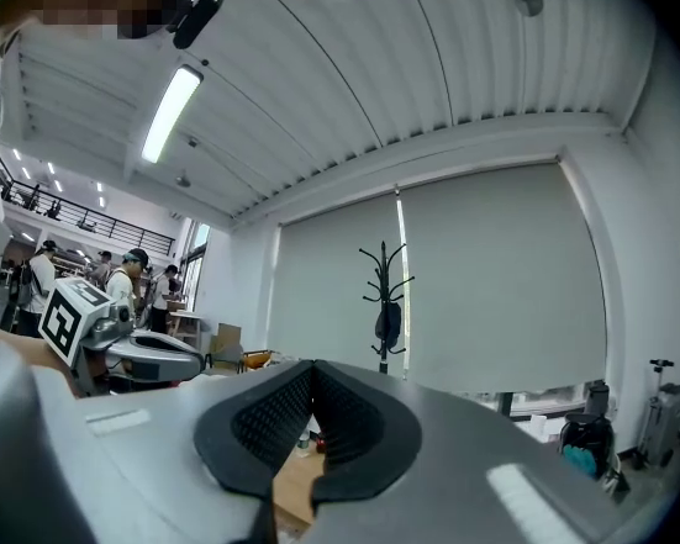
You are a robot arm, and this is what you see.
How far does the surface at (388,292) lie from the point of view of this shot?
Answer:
About 1.16 meters.
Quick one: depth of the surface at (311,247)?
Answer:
About 2.29 meters.
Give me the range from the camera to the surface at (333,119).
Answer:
About 1.44 meters.
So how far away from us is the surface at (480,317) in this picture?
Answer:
About 1.26 meters.
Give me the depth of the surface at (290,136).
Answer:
About 1.60 meters.
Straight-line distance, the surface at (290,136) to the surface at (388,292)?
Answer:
About 1.75 meters.
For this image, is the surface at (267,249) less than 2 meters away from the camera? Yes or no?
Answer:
No.
